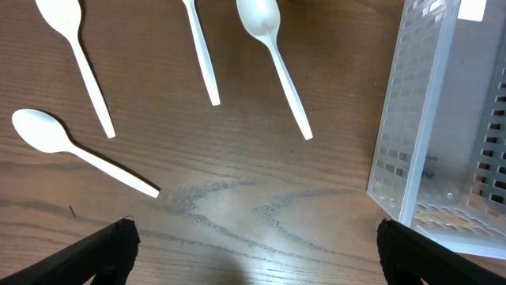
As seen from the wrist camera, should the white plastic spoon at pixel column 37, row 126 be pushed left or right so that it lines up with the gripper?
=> Right
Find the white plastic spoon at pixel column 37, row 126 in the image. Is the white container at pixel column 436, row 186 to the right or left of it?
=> Right
